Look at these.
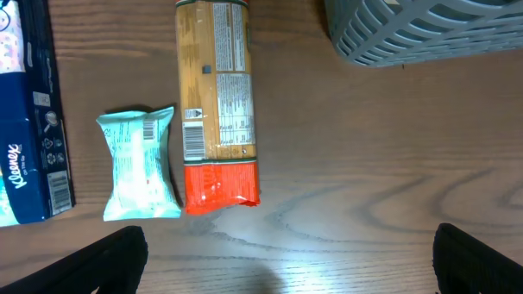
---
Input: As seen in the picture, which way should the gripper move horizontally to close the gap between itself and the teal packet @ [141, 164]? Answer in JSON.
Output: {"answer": "left"}
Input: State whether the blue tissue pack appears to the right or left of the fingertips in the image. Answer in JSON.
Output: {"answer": "left"}
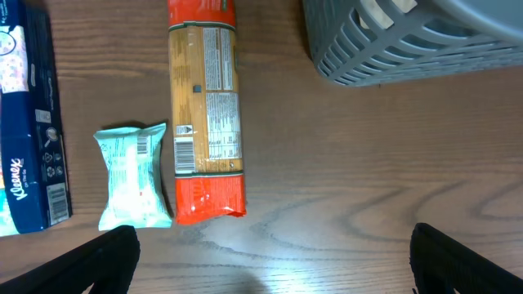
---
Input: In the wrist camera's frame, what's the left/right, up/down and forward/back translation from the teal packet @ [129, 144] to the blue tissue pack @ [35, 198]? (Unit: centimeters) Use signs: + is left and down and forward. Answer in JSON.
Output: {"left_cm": 9.1, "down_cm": 6.0, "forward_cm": -2.5}
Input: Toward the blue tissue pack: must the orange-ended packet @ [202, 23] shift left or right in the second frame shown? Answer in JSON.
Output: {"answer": "left"}
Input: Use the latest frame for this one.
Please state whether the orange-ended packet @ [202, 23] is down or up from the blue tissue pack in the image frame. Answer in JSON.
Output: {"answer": "up"}
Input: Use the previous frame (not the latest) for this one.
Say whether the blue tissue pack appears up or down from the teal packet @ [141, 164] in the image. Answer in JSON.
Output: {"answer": "up"}
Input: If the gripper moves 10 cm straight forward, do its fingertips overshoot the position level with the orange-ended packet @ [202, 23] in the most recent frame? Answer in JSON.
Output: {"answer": false}
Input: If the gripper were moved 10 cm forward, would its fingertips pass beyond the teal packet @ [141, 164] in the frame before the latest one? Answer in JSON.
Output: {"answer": false}
